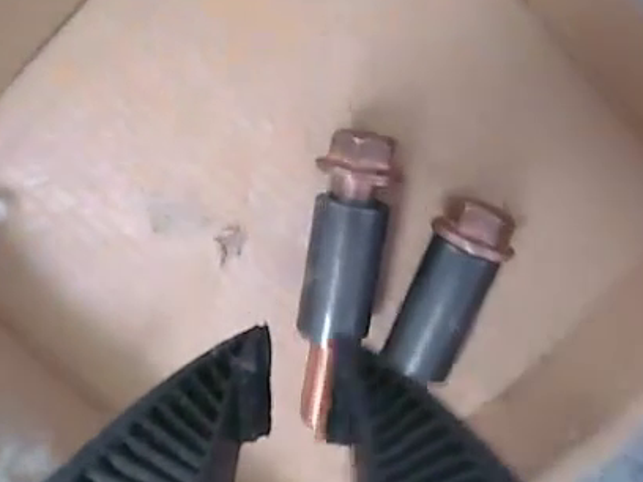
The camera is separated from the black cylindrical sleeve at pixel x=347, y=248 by 6.3 inches.
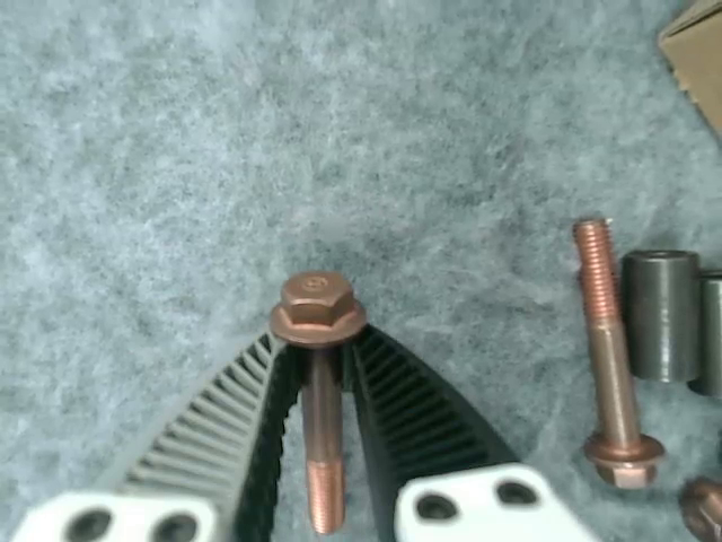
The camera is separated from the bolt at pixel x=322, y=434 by 4.8 inches.
